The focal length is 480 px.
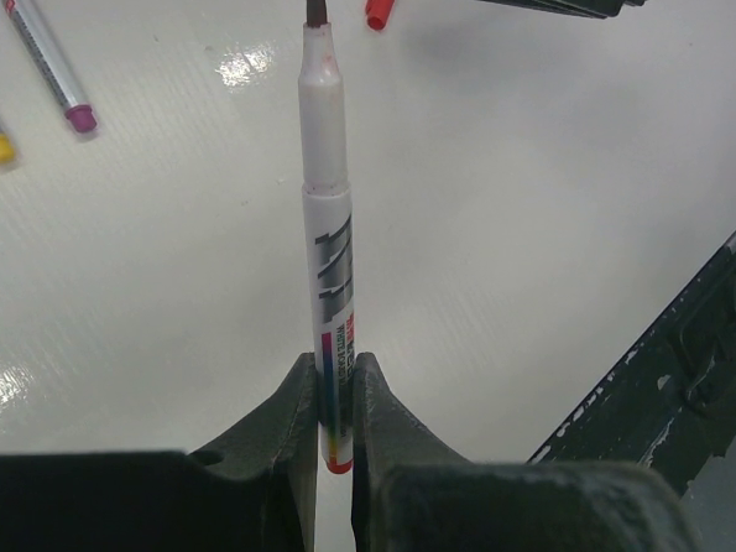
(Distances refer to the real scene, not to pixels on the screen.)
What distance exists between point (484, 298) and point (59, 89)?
0.237 m

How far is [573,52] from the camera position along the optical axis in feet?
1.181

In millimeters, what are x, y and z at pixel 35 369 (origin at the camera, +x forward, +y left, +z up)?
(183, 129, -36)

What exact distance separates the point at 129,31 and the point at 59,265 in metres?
0.108

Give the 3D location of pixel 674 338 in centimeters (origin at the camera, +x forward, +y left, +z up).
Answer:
(36.9, -23.8, -4.8)

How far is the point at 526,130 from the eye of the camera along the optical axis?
0.326 meters

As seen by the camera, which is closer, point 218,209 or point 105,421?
point 105,421

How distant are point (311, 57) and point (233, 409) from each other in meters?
0.176

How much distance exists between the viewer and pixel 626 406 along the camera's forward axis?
33.9 centimetres

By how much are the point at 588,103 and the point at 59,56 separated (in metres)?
0.339

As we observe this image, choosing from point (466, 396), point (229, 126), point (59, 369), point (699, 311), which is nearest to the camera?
point (59, 369)

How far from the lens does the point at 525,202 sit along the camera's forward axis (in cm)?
31.9

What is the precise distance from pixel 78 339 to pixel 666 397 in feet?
1.267

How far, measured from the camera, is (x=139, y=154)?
0.688 feet

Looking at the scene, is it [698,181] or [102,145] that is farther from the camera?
[698,181]

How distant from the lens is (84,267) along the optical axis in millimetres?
195

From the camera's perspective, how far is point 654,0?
421 mm

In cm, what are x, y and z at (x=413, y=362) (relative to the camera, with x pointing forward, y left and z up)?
(26.5, -2.5, -4.7)

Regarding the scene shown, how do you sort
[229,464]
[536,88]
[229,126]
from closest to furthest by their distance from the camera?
[229,464], [229,126], [536,88]

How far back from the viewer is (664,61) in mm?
419

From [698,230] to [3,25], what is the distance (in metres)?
0.492

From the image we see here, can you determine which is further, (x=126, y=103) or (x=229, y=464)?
(x=126, y=103)

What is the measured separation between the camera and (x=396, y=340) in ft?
0.856
